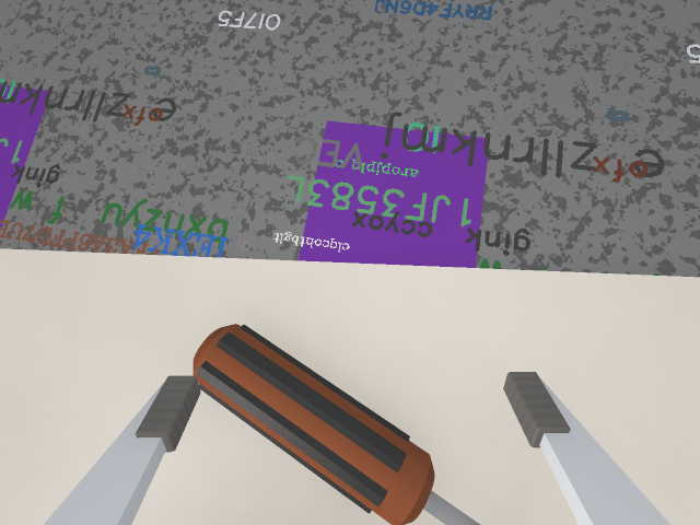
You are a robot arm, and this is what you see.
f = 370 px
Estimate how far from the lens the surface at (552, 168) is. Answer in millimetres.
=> 129 mm
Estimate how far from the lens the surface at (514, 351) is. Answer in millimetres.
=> 115 mm
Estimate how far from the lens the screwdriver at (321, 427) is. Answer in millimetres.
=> 96 mm
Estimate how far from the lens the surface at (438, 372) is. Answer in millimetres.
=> 116 mm
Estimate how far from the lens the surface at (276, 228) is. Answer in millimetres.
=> 134 mm
